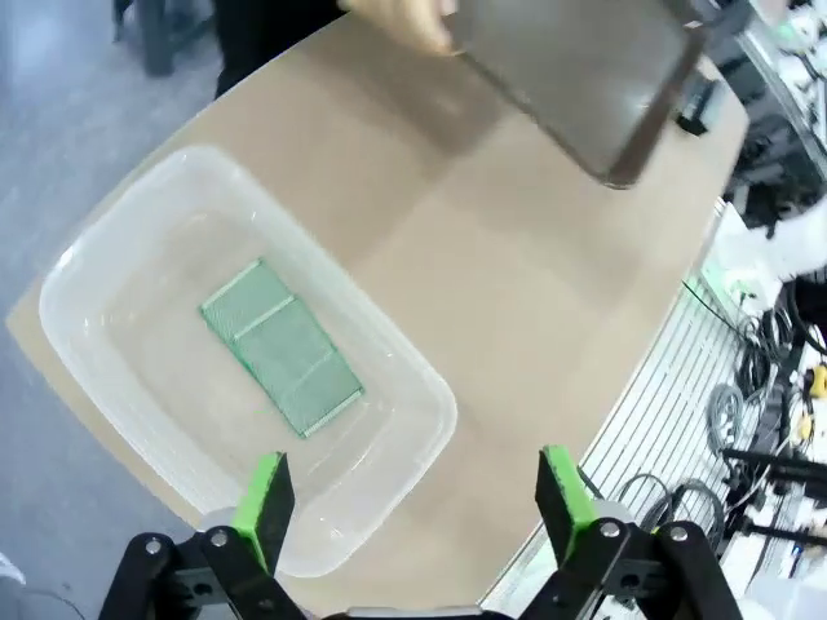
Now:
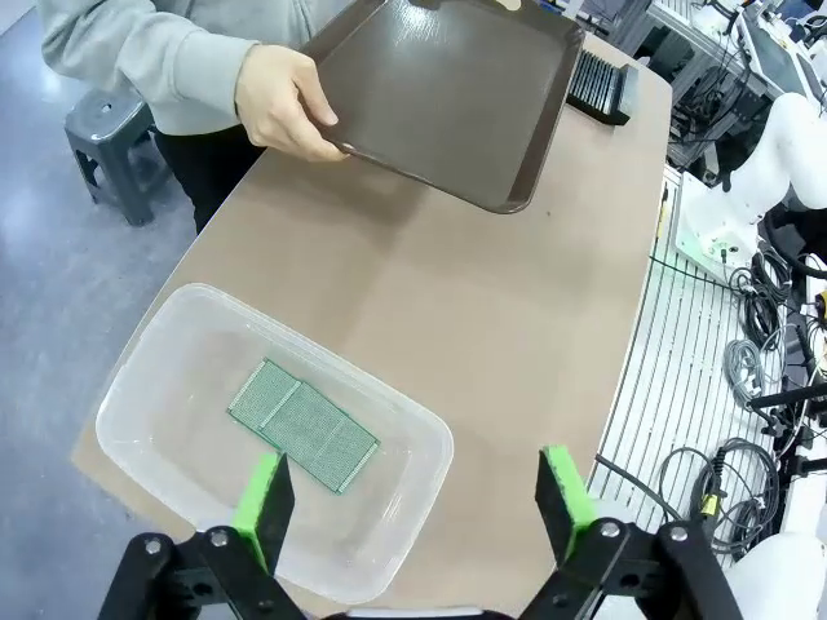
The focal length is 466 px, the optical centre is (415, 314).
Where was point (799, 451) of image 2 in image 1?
[748, 511]
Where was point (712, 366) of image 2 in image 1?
[697, 402]
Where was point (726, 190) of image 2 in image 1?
[768, 238]
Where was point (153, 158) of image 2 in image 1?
[191, 12]
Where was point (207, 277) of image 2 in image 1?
[219, 146]
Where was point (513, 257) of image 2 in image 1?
[559, 229]
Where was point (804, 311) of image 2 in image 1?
[793, 379]
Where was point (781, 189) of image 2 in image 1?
[820, 257]
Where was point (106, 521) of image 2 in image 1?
[36, 379]
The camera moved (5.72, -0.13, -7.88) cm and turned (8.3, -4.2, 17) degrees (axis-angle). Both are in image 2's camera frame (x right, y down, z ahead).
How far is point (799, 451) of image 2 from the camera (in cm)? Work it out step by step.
Match in image 1: (748, 511)
Lens distortion: too large to triangulate
Depth ≈ 74.6 cm
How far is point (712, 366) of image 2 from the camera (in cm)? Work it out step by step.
Match in image 1: (697, 402)
Lens distortion: too large to triangulate
Depth ≈ 81.5 cm
